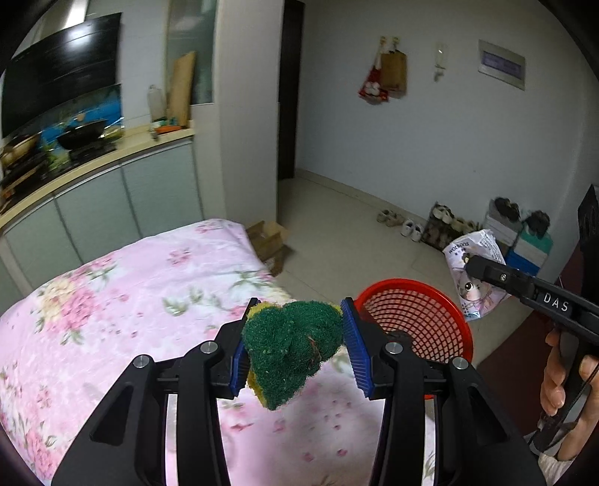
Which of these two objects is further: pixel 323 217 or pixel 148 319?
pixel 323 217

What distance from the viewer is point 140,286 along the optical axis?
0.938 ft

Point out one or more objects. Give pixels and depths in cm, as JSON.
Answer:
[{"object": "pink floral cloth", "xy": [112, 298], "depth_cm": 25.7}, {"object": "basket", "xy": [415, 317], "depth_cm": 37.3}, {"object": "packet", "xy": [471, 300], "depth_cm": 15.4}]

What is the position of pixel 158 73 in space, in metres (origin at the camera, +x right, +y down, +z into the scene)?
(-0.910, -1.140, 0.958)

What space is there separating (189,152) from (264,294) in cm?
99.5

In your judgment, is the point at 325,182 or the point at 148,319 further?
the point at 325,182

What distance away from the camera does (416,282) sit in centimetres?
35.1

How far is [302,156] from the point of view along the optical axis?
2.36m

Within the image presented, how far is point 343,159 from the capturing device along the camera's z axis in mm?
2052

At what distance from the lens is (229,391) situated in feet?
0.20

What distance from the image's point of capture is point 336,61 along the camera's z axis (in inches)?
59.87

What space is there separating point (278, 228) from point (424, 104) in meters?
1.43

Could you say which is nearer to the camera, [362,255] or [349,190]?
[362,255]

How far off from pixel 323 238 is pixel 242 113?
988 mm

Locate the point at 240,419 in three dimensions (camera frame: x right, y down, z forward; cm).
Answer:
(-5.6, 16.6, 17.3)

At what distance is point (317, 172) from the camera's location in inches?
91.81

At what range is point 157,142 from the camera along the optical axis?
0.82 meters

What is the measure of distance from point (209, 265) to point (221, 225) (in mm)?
126
